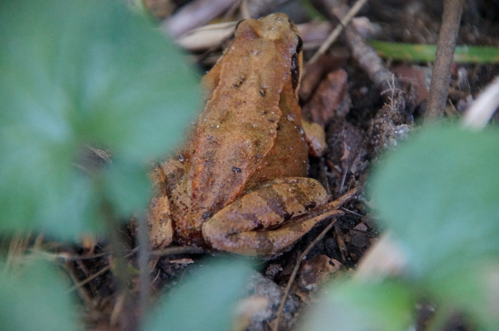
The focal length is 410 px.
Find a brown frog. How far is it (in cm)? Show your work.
Pixel: (244, 152)
Opposite edges: (218, 248), (280, 13)
Apparent span = sqrt((280 - 218)**2 + (248 - 13)**2) = 243 px
Real span ~ 6.2 cm
Distance = focal length * real span / apparent span = 410 * 6.2 / 243 = 10.5 cm
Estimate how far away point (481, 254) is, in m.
0.06
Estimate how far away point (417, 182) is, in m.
0.06
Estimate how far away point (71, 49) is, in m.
0.06
